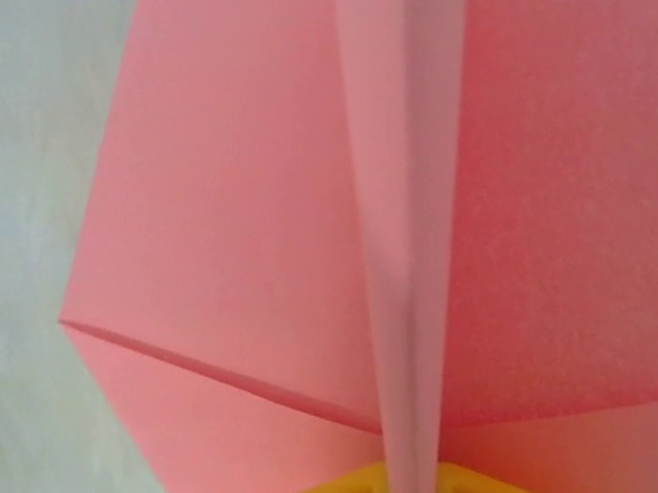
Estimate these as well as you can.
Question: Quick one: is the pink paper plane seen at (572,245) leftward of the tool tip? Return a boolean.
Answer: False

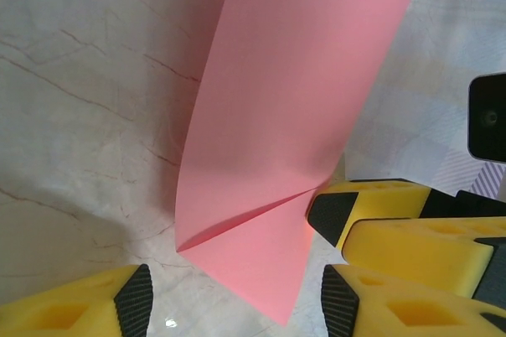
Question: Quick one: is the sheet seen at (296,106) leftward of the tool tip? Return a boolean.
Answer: False

